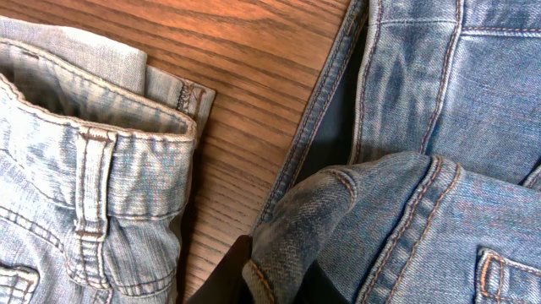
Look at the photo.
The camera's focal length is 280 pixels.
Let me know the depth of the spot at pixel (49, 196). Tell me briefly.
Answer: 0.11 metres, roughly.
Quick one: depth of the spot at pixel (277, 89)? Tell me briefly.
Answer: Somewhere near 0.15 metres.
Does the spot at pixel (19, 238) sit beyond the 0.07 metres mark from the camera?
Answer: Yep
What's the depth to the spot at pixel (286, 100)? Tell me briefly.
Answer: About 0.15 metres.
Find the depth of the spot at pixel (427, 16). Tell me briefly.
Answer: Around 0.12 metres.
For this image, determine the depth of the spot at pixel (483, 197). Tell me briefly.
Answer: Close to 0.13 metres.
